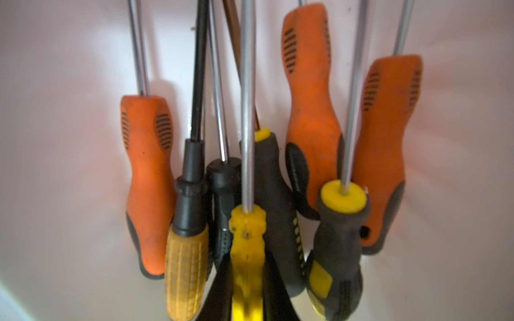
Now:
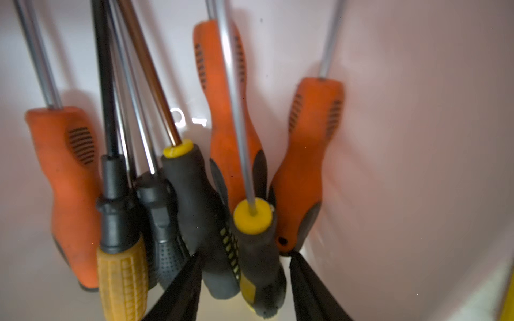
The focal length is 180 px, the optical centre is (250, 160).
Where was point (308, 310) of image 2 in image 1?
on the gripper
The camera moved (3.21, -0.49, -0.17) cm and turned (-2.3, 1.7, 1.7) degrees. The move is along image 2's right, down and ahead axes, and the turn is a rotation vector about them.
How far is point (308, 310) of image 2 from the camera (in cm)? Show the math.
In image 1: it moves with the camera, so can't triangulate
Depth by eye ≈ 7.1 cm
